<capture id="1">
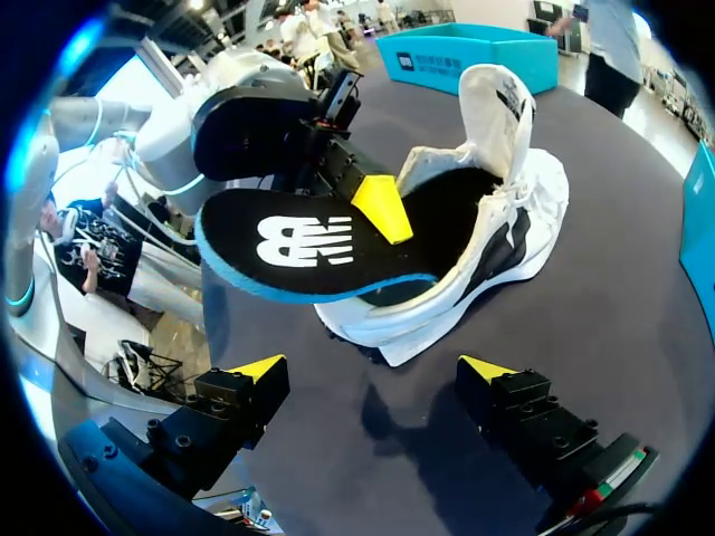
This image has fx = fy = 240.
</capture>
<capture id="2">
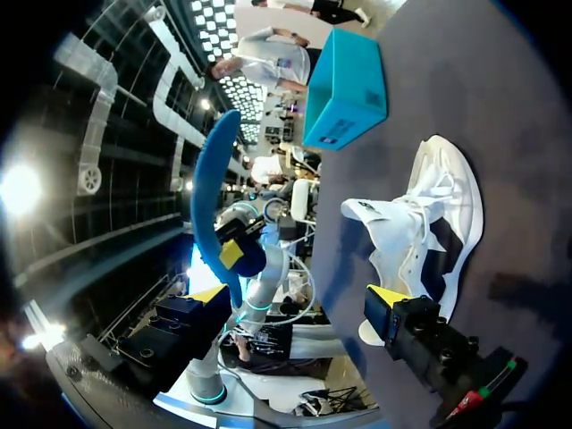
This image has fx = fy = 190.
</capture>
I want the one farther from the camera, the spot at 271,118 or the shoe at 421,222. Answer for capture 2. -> Probably the spot at 271,118.
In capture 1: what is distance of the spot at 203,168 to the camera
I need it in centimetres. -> Estimated at 11.1cm.
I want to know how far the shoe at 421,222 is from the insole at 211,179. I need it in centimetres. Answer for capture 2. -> roughly 21.9cm
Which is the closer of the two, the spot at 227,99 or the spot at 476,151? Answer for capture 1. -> The spot at 227,99 is closer.
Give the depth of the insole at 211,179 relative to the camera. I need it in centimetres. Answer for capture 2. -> 17.4cm from the camera.
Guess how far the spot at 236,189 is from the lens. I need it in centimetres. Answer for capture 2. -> Approximately 678.5cm.
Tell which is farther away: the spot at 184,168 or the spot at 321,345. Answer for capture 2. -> Probably the spot at 184,168.
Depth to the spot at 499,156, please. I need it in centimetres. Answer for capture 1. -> About 13.7cm.
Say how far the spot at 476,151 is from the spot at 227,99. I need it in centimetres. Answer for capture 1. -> About 17.2cm apart.
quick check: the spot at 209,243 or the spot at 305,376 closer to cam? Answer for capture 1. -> The closer one is the spot at 209,243.
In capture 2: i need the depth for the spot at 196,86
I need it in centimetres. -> Roughly 462.2cm.
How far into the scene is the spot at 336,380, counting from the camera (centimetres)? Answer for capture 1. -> Estimated at 21.4cm.
